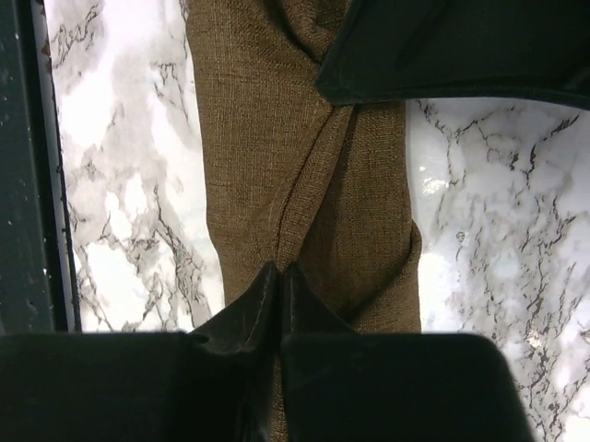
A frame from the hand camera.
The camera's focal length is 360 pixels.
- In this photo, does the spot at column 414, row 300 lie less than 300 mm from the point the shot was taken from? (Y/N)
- Y
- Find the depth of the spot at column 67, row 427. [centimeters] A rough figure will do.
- 3 cm
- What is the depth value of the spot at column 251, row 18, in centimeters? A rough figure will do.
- 14 cm
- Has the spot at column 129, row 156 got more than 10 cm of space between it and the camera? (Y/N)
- Y
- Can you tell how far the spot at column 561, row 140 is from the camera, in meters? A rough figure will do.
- 0.14 m
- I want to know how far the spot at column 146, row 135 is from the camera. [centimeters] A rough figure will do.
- 19 cm
